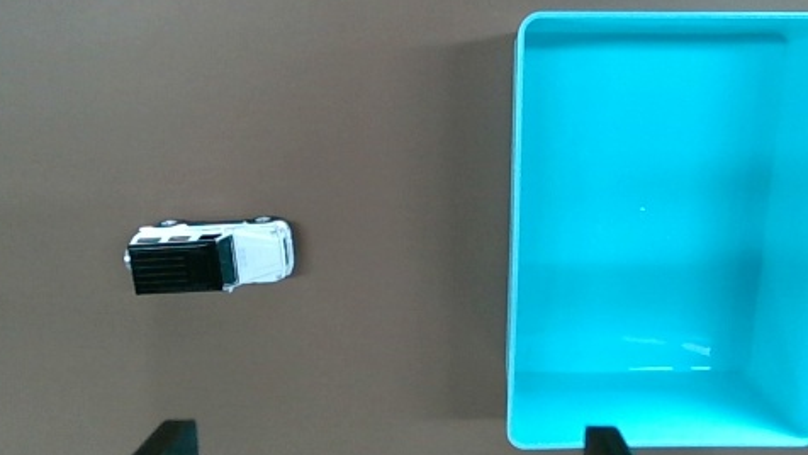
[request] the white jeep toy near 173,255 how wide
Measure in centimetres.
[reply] about 5.4 cm
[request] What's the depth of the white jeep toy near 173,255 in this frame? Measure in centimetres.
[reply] about 51.3 cm
